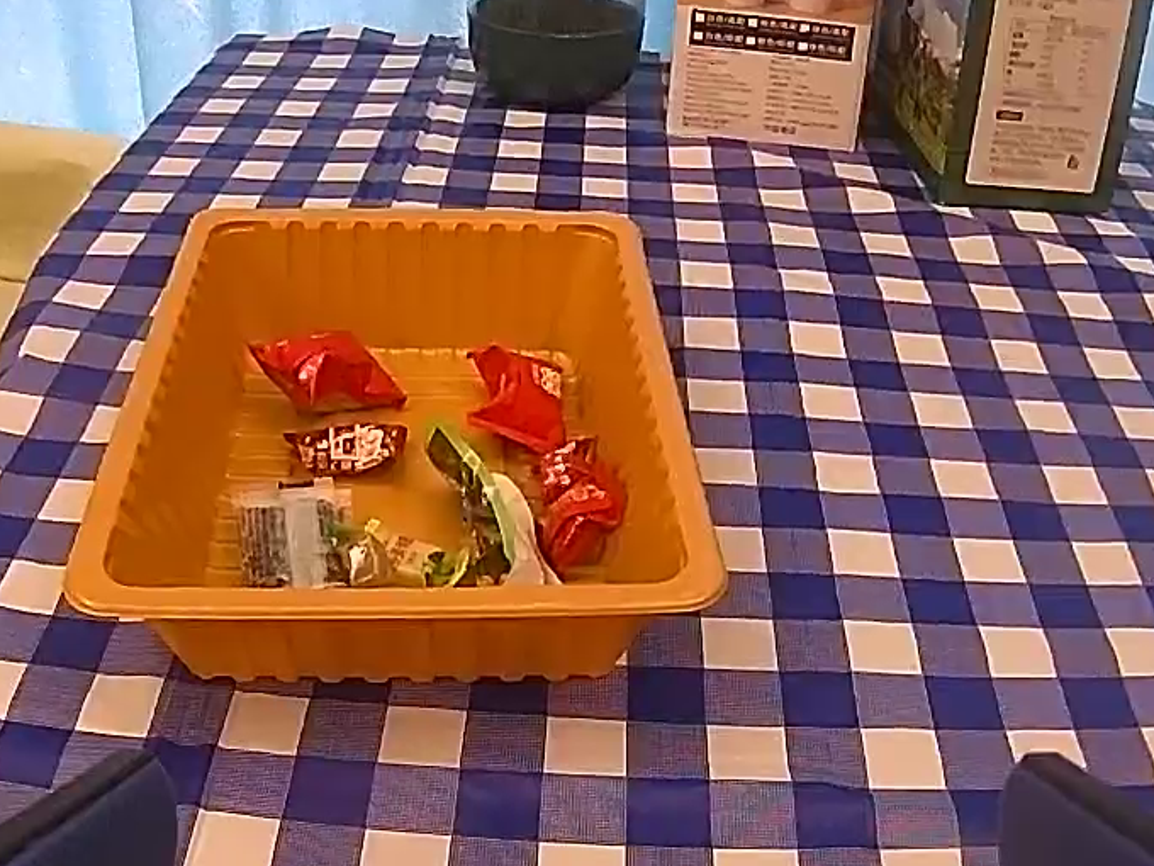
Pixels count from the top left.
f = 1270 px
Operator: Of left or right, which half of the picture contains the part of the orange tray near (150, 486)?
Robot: Left
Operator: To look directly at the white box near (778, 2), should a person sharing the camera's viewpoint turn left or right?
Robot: Right
